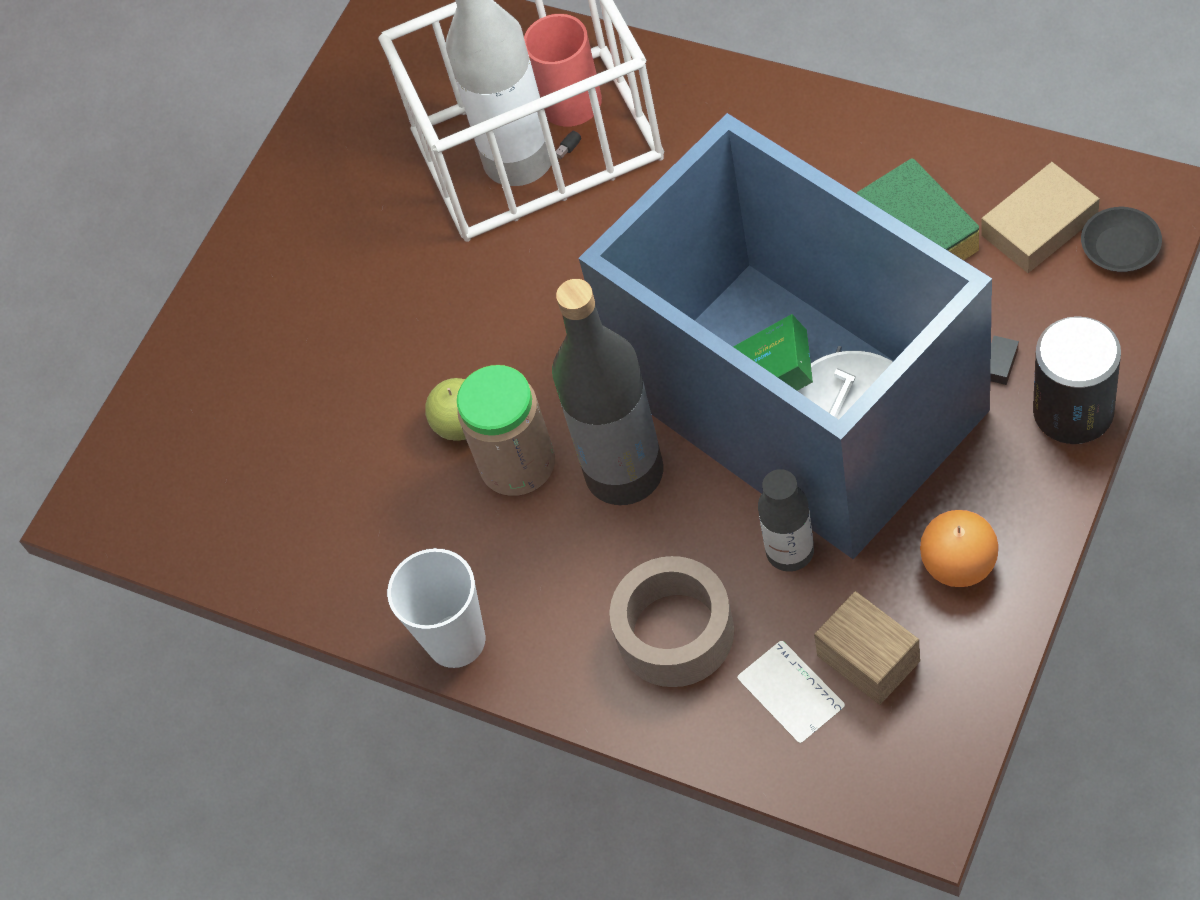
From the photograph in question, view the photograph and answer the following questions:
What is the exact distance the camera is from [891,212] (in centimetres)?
210.7

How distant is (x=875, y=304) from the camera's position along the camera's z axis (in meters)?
2.006

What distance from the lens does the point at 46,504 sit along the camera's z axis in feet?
6.995

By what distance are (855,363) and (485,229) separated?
418 millimetres

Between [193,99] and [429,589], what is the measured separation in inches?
62.67

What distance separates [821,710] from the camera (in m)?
1.904

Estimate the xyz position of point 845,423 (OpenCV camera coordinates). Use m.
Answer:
(0.203, -0.022, 1.791)

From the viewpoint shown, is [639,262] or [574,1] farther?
[574,1]

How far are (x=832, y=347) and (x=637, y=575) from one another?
1.042ft

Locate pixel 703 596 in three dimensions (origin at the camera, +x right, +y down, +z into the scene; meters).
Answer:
(0.093, 0.132, 1.955)

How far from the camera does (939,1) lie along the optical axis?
3.207 metres

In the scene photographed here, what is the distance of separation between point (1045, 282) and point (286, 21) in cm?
166.2

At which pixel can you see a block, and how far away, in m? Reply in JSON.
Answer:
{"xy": [1002, 358], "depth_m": 2.038}

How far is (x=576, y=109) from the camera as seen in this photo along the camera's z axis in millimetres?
2249

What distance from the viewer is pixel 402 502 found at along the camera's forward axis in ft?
6.802

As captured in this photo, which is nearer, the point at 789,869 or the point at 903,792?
the point at 903,792

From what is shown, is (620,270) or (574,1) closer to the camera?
(620,270)

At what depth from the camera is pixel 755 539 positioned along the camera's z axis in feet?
6.555

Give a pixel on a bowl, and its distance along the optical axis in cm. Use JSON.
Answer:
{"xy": [1121, 239], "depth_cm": 209.6}
